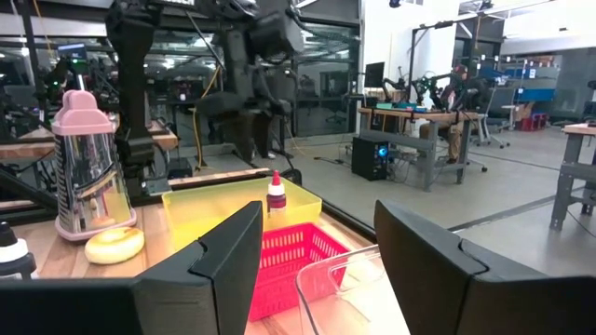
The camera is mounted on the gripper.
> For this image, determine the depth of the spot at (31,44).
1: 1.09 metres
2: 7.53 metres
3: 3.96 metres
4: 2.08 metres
4
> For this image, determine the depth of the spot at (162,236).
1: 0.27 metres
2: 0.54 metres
2
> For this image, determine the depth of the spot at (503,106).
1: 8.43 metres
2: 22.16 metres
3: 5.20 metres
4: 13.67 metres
3
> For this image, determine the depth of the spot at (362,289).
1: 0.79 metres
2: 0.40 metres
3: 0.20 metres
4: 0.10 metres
2
